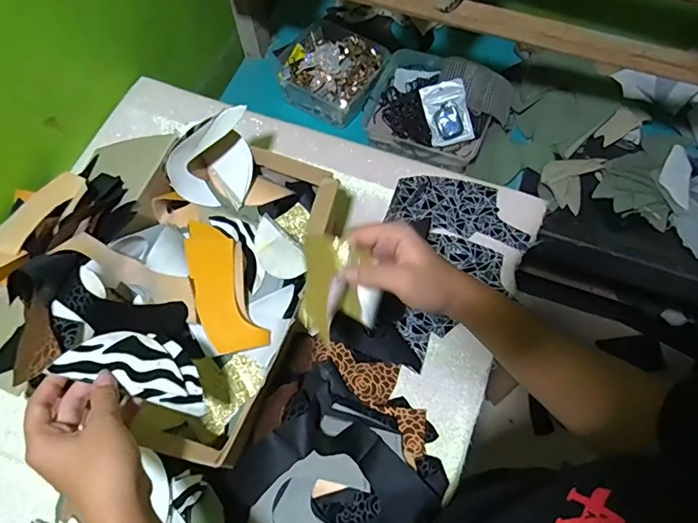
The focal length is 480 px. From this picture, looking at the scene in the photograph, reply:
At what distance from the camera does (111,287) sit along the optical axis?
528mm

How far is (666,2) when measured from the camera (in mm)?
691

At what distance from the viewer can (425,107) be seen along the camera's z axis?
76.8 centimetres

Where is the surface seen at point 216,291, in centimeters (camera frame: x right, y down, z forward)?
(-13.2, 3.0, 48.3)

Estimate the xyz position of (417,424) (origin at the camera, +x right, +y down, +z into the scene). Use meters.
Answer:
(0.077, 0.183, 0.535)

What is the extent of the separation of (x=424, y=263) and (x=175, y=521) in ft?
1.184

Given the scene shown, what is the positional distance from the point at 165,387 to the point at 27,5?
17.48 inches

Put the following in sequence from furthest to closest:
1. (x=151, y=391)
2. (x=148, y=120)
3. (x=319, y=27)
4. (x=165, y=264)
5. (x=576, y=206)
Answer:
(x=319, y=27) > (x=576, y=206) > (x=148, y=120) > (x=165, y=264) > (x=151, y=391)

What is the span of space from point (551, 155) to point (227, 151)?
0.548 metres

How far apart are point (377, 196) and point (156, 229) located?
0.909 feet

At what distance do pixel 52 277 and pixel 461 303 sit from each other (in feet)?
1.249

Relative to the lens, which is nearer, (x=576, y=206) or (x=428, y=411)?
(x=428, y=411)

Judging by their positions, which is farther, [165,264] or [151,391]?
[165,264]

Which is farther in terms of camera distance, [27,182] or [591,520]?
[27,182]

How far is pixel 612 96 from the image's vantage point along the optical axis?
804 mm

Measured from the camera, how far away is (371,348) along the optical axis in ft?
1.815

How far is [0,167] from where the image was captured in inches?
22.32

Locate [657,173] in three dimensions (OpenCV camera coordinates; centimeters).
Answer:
(50.9, -14.5, 77.6)

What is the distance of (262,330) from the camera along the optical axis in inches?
19.54

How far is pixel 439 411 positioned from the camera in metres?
0.543

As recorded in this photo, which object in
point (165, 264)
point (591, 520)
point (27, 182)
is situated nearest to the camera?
point (591, 520)

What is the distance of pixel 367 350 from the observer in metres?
0.553
